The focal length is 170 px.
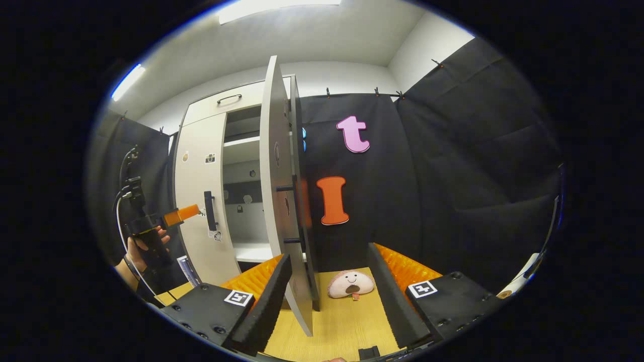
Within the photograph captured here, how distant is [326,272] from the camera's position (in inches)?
21.60

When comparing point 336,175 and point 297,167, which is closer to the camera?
point 297,167

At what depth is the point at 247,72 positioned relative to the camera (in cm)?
115.9

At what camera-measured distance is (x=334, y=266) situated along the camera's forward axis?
57.1cm

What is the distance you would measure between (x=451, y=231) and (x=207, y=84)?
249.9cm

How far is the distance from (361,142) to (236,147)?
1.418 feet

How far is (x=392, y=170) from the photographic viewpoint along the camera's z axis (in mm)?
557

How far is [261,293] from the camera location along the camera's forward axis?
0.074 m

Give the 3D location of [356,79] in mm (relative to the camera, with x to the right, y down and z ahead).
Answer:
(280, -993, 1053)

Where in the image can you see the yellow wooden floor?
(332, 326)

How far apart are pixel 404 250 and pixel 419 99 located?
694 mm

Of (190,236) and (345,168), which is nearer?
(190,236)

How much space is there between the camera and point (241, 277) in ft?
0.297

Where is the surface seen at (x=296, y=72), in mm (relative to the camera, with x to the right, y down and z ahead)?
(-241, -1135, 1086)

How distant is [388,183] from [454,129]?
33.5 centimetres

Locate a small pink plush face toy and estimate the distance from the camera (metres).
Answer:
(351, 283), 0.367 metres

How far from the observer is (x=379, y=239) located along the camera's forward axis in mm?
559

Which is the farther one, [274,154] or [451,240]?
[451,240]

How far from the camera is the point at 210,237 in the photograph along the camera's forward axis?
27.3 cm
